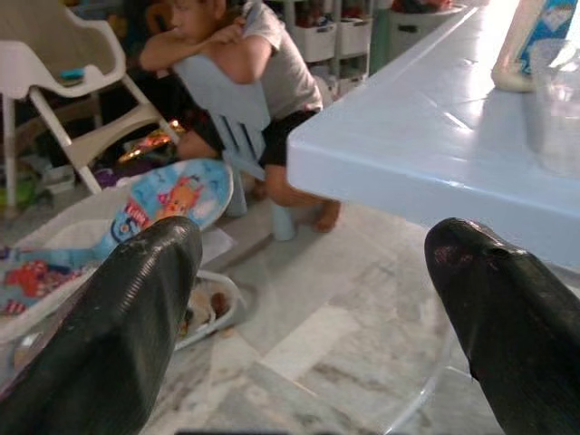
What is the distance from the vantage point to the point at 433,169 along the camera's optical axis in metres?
0.260

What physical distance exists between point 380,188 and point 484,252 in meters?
0.208

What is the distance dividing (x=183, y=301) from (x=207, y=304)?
0.975 metres

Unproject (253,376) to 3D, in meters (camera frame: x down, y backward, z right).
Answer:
(0.399, -0.917, -0.098)

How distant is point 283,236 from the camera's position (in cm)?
129.3

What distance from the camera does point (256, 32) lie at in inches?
34.75

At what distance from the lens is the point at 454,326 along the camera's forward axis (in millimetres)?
88

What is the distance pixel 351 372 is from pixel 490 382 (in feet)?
3.019

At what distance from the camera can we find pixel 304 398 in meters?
0.872

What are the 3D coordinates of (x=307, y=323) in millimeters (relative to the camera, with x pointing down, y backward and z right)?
(299, -1035, 42)

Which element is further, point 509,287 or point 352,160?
point 352,160

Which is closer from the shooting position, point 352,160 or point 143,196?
point 352,160

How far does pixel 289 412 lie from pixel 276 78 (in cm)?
86.3

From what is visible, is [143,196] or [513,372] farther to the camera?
[143,196]

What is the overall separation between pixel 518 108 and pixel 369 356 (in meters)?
0.766

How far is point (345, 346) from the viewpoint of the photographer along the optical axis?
0.972m

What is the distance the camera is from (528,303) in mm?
63

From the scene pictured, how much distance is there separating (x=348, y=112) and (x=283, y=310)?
32.15 inches

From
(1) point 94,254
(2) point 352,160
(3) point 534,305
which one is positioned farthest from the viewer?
(1) point 94,254

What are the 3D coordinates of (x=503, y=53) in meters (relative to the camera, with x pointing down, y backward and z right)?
(-0.164, -0.369, 0.212)

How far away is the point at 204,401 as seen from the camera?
0.872 m

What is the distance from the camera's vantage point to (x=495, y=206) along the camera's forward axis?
23.9cm

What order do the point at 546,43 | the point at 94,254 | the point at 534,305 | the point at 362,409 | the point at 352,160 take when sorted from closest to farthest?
the point at 534,305 < the point at 352,160 < the point at 546,43 < the point at 362,409 < the point at 94,254
